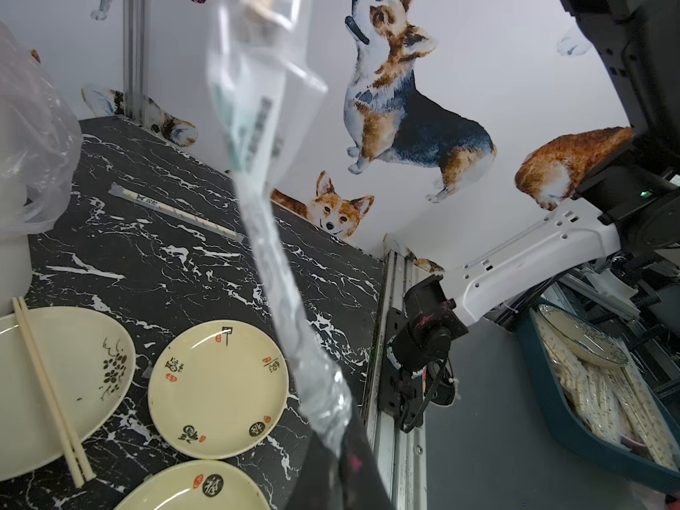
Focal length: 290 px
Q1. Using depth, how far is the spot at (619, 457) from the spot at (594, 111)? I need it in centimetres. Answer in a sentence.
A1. The distance separating the spot at (619, 457) and the spot at (594, 111) is roughly 52.8 centimetres.

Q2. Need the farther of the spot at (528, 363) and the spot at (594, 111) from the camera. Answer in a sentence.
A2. Ranking the spot at (528, 363) and the spot at (594, 111) by depth, the farther comes out as the spot at (528, 363).

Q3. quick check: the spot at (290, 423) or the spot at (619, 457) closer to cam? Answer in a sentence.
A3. Between the spot at (290, 423) and the spot at (619, 457), the one that comes first in depth is the spot at (290, 423).

